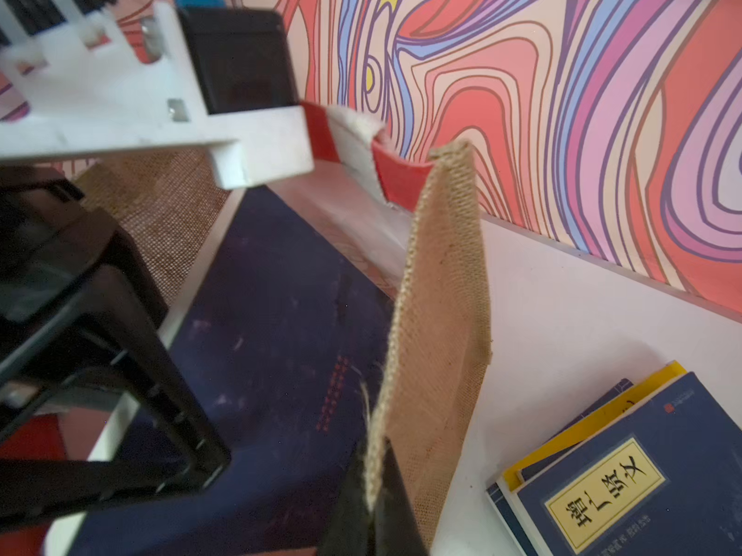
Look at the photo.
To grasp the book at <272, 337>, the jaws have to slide left.
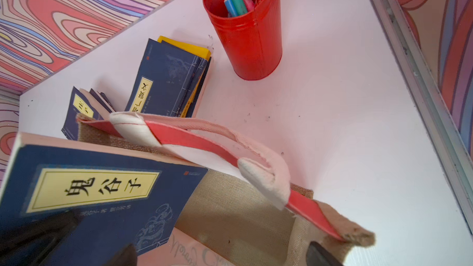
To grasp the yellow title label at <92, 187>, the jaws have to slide left.
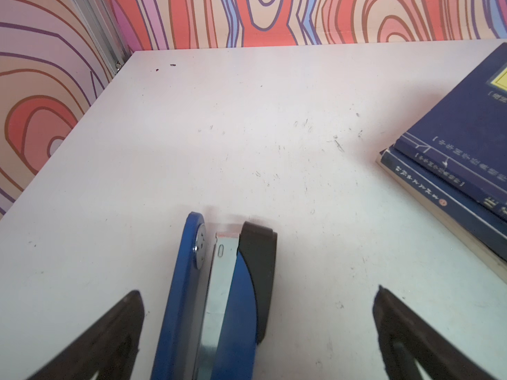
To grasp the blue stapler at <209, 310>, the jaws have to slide left.
